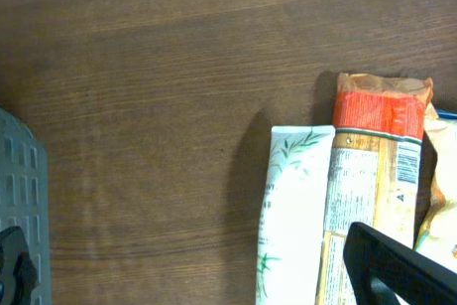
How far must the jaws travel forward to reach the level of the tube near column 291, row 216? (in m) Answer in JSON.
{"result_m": 0.16}
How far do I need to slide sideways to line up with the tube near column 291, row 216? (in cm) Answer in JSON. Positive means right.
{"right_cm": 10}
